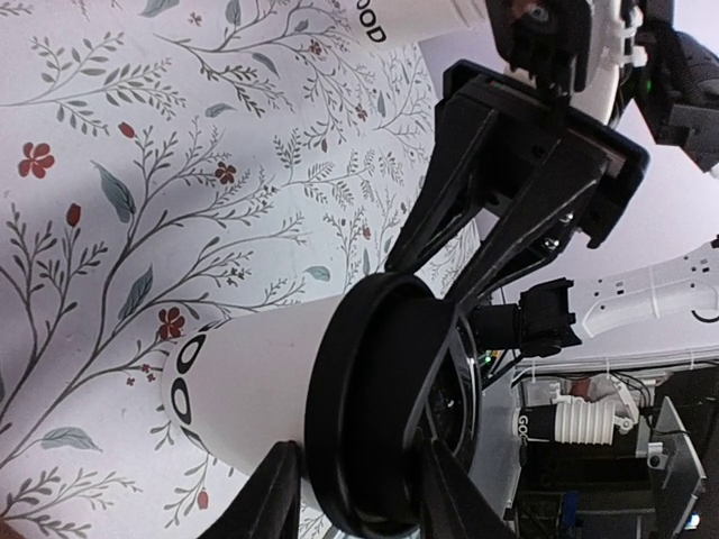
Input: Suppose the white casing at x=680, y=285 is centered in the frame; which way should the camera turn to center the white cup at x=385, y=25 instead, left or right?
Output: Left.
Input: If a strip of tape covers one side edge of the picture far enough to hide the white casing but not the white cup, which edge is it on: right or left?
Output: Right.
